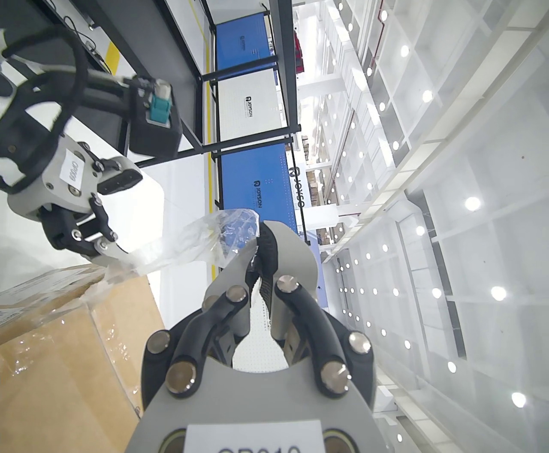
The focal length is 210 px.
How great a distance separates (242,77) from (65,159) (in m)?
3.766

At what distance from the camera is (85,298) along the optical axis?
211 millimetres

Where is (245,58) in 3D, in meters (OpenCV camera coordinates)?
(-0.273, -2.582, 2.939)

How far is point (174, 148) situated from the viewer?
161mm

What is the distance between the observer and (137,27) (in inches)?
17.39

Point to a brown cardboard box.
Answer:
[64,342]

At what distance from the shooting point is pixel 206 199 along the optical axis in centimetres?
262.1

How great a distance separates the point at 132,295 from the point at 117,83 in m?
0.243

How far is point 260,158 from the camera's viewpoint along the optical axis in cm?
285.5

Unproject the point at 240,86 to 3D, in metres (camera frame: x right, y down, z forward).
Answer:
(-0.366, -2.240, 3.095)

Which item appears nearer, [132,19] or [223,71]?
[132,19]

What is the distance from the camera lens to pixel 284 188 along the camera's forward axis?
2.693m

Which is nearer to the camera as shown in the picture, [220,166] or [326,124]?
[220,166]

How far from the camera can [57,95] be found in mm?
122

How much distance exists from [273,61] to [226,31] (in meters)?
3.424

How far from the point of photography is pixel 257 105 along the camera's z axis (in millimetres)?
2981

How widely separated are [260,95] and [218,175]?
1.368 meters

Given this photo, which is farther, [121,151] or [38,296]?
[121,151]
